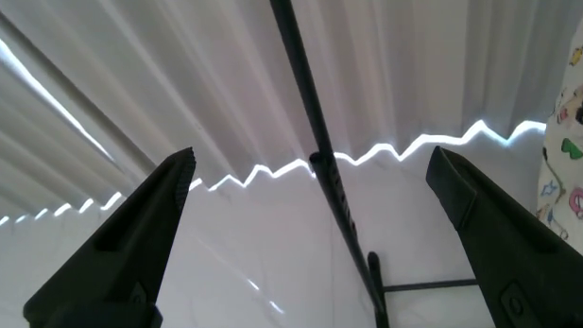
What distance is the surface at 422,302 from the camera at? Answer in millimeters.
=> 951 mm.
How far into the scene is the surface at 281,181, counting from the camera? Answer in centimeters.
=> 140.3 cm.
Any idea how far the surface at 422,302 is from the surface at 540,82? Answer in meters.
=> 0.840 m.
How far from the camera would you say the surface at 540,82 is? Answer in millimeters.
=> 1050 mm.
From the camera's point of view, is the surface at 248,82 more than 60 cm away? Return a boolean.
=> True
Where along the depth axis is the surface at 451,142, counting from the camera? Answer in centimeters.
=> 127.8 cm.
